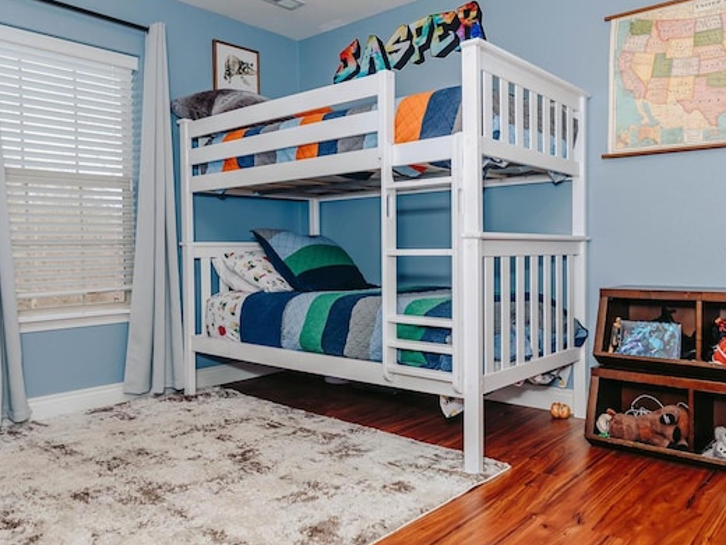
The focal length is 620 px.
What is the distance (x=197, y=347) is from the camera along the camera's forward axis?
3.39 m

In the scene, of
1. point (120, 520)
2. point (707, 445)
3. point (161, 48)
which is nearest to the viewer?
point (120, 520)

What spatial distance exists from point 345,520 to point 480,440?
0.62 metres

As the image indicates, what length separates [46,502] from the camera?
1.99 m

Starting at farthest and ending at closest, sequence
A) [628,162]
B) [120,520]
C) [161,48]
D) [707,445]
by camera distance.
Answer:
[161,48] → [628,162] → [707,445] → [120,520]

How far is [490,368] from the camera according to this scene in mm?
2311

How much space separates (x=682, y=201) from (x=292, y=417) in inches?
77.9

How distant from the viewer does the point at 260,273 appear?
3402 millimetres

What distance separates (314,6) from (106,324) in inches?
83.6

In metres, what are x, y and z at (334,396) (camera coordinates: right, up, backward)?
(-0.15, -0.67, -3.40)

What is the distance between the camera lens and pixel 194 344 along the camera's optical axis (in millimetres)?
3404

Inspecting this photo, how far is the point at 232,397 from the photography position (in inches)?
132

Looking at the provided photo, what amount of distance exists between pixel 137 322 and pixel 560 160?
224 cm

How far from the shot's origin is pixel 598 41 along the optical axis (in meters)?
2.82

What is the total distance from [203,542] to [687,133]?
2.38 metres

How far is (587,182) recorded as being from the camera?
2889 millimetres

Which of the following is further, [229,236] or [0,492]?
[229,236]

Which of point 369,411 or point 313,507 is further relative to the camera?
point 369,411

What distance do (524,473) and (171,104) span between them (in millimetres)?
2633

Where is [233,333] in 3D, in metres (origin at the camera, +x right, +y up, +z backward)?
(-0.66, -0.31, -3.22)

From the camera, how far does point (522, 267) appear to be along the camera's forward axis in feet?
8.19

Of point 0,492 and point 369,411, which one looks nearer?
point 0,492

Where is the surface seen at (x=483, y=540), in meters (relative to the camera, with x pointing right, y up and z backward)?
(0.33, -0.73, -1.70)
